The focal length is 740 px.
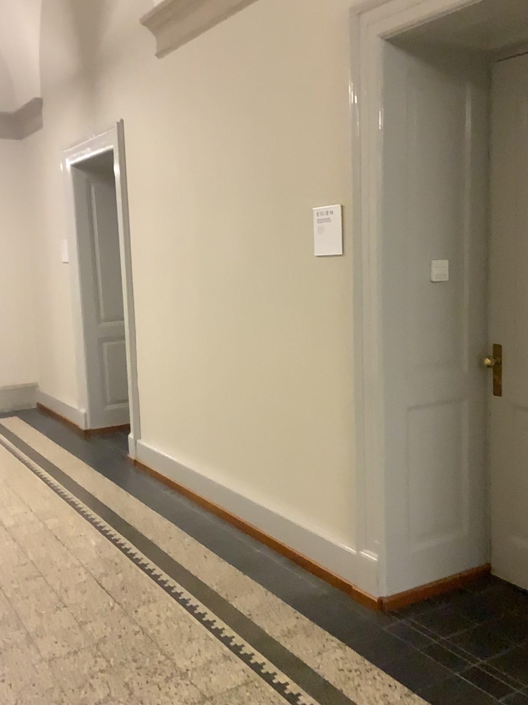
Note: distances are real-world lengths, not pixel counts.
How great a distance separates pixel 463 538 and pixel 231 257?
1901 mm

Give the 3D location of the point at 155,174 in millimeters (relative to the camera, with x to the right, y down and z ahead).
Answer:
(-720, -1179, 4911)

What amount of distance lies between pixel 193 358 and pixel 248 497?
0.97 metres

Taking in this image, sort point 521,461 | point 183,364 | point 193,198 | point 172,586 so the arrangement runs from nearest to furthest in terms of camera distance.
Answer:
point 521,461 → point 172,586 → point 193,198 → point 183,364

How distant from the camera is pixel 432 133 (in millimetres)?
3067

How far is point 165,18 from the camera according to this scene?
177 inches

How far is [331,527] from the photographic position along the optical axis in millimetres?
3475

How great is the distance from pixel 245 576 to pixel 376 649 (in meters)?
0.88

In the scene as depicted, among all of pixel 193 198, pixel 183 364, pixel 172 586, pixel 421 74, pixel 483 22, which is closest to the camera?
pixel 483 22

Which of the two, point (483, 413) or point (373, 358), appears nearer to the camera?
point (373, 358)

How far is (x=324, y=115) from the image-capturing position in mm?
3255

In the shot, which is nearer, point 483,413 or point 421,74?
point 421,74

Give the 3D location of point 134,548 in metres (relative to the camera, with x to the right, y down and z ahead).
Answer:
(-0.68, 1.04, 3.94)

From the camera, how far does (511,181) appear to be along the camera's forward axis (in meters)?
3.13

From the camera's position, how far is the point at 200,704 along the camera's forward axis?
2.57 metres

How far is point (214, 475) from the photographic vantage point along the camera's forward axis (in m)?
4.50

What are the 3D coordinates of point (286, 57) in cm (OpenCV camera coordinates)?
(11, -139, 347)

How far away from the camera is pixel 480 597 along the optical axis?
10.6 feet

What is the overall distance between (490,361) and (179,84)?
2.57m

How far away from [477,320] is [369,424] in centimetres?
70

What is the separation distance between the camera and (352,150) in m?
3.05

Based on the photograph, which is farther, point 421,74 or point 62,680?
point 421,74

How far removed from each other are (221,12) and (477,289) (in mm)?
2075
